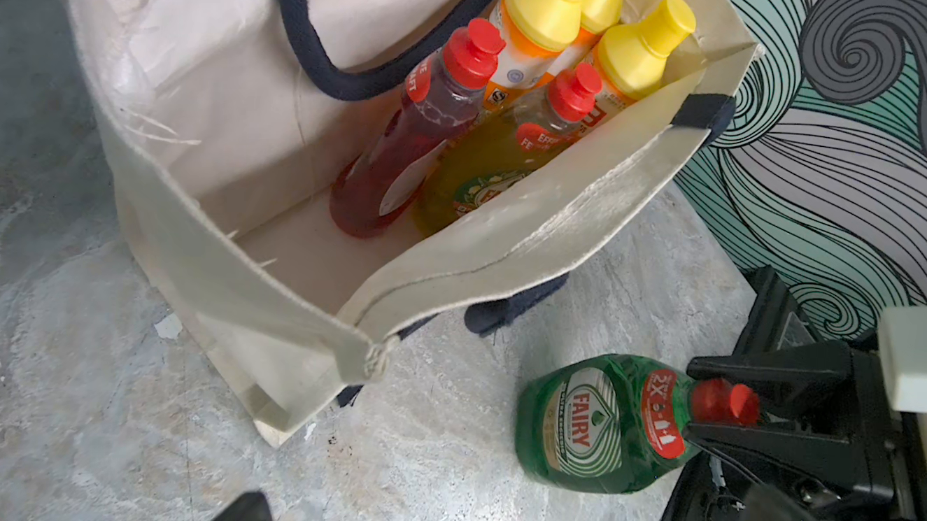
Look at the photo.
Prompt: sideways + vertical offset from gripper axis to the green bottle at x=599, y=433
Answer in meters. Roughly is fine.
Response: 0.07 to the right, 0.18 down

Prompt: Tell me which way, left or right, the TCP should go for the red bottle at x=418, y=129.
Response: left

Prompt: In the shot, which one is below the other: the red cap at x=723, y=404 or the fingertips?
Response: The fingertips.

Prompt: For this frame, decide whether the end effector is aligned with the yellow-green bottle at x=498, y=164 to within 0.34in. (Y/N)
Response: N.

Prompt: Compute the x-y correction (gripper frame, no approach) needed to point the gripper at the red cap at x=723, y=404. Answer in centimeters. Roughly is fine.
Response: 12 to the right, 11 down

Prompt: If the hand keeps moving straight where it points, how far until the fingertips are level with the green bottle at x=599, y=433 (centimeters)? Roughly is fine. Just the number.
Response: 18

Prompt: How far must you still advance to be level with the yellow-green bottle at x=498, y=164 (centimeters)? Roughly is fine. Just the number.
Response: 26

